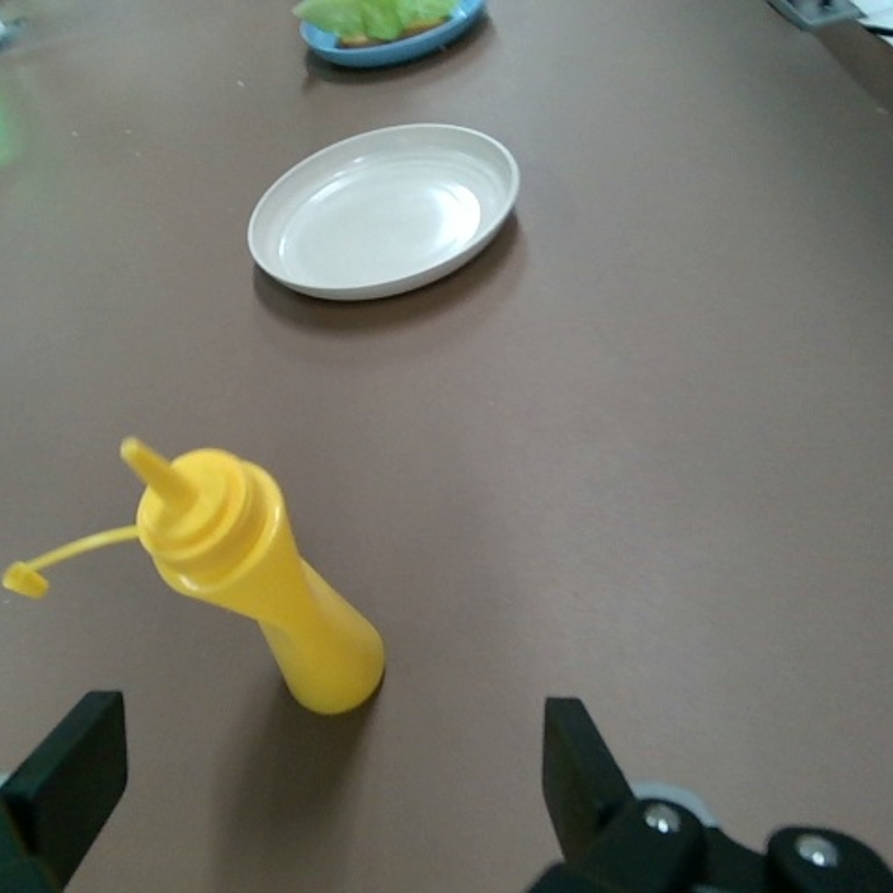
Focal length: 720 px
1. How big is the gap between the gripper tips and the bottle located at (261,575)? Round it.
7 cm
